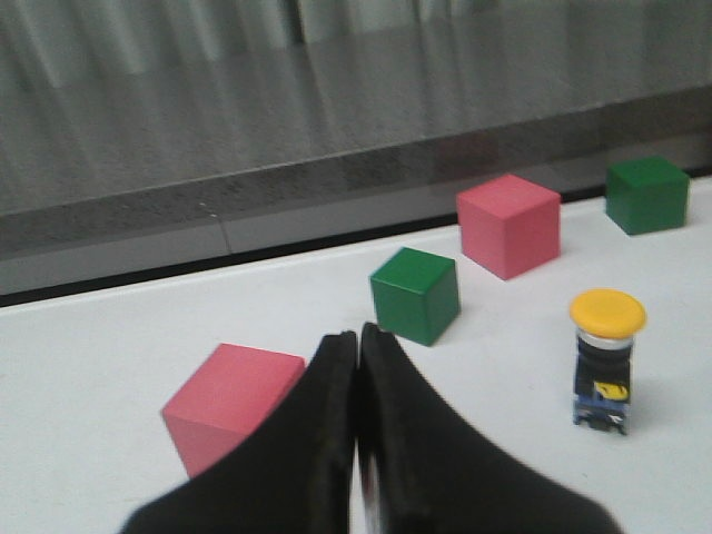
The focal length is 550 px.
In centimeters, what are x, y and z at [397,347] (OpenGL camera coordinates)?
(0.8, -1.9, -10.2)

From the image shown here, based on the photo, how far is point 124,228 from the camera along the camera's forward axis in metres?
0.512

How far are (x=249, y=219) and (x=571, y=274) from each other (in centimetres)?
29.5

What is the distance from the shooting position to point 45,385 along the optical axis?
43.1 cm

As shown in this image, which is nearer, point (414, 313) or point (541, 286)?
point (414, 313)

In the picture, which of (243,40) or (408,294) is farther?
(243,40)

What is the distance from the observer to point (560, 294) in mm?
430

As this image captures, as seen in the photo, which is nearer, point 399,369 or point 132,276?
point 399,369

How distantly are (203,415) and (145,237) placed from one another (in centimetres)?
27.8

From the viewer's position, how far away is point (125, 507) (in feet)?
1.058

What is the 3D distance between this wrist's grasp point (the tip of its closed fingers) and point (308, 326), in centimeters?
33.2

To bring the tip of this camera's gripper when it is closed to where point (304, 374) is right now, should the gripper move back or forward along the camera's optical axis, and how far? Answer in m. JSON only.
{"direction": "back", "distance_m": 0.023}

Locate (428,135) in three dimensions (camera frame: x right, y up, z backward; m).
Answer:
(0.066, 0.100, -0.500)

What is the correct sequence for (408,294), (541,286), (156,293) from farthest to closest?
(156,293), (541,286), (408,294)

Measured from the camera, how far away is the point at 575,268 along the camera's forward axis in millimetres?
454

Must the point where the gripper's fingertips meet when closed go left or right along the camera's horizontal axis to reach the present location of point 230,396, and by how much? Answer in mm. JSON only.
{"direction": "left", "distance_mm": 69}

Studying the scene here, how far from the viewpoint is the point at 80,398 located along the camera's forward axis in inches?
16.19

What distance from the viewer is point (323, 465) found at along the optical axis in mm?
65

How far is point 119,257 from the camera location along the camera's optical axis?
0.536 meters

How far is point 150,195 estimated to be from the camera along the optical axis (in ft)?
1.625

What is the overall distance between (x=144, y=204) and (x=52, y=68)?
66.5 centimetres

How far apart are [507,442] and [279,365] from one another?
0.141 meters

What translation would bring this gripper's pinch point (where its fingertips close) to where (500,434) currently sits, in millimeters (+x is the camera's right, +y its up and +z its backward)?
(86, -80, -212)

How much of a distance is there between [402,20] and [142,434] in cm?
86.2

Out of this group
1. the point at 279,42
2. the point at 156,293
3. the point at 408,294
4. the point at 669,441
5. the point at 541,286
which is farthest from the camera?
the point at 279,42

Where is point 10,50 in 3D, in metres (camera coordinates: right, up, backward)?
(-0.631, 0.354, -1.009)

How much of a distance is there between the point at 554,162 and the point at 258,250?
301 millimetres
